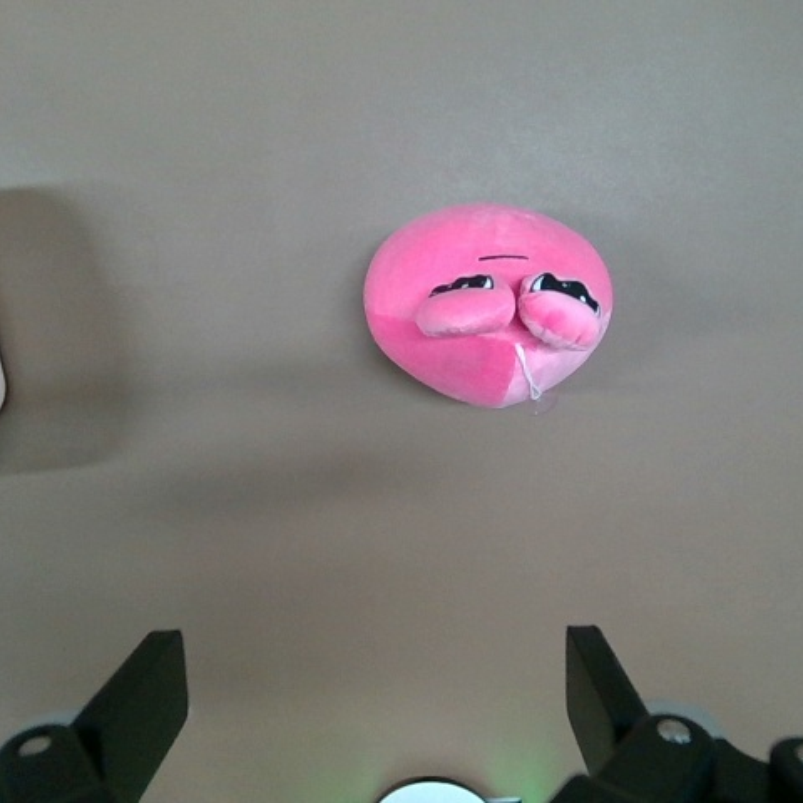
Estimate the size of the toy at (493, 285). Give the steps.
Physical size ≈ 15.0 cm
Endpoints: (440, 392), (531, 211)
Apparent size = √((531 − 440)² + (392 − 211)²) = 203 px
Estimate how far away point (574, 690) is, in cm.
14.0
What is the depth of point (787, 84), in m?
0.523
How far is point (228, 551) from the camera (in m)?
0.633
